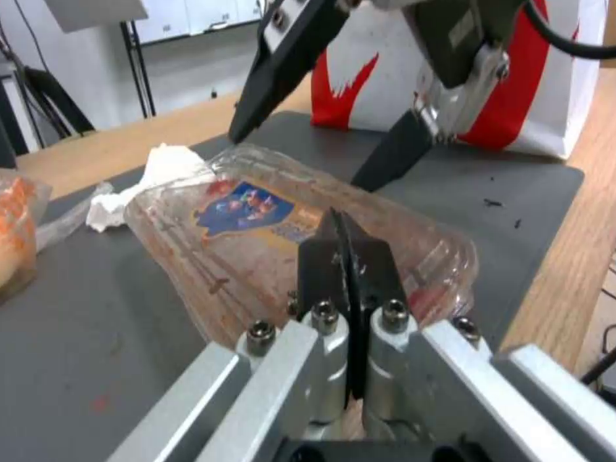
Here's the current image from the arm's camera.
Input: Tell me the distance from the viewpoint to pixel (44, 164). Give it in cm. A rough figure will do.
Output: About 44cm.
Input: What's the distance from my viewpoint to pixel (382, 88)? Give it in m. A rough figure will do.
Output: About 0.34m.
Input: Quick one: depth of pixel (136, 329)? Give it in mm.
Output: About 181mm.
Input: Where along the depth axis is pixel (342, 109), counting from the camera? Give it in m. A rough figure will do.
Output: About 0.40m.
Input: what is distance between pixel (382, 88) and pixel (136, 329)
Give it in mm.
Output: About 287mm.
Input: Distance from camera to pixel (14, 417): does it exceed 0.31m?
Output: No.
